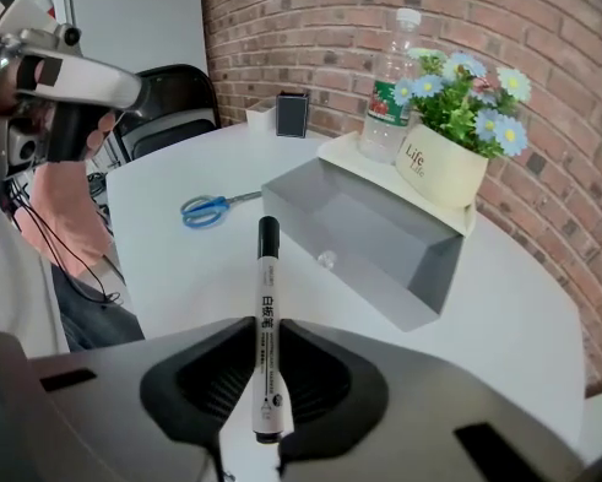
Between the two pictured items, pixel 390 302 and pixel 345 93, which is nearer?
pixel 390 302

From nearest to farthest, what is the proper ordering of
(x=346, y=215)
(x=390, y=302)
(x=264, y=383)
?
(x=264, y=383), (x=390, y=302), (x=346, y=215)

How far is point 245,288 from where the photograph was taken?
0.199 m

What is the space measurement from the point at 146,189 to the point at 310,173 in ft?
1.094

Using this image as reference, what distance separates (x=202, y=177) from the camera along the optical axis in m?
0.333

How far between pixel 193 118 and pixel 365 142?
29.50 inches

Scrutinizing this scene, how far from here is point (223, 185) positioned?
1.044ft

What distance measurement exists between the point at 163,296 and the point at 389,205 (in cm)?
32.5

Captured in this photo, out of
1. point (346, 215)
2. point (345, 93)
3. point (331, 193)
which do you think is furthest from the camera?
point (345, 93)

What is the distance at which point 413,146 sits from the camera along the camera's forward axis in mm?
221

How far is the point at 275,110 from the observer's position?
51.2 centimetres

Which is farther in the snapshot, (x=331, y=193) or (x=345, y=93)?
(x=345, y=93)

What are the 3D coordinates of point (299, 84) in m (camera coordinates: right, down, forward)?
(0.013, -0.500, 0.480)

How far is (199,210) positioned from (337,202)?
0.220m

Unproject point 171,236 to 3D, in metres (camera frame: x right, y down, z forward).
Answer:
(-0.189, -0.005, 0.229)

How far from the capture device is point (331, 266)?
20.2cm

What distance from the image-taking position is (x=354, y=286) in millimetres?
205

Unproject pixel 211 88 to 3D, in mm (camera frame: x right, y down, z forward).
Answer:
(-361, -652, 581)

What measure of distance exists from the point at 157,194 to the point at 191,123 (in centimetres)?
56.2

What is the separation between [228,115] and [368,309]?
1.002 meters

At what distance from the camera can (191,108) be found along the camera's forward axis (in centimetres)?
57.0

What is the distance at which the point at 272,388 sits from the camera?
99mm

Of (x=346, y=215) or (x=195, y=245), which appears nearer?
(x=195, y=245)
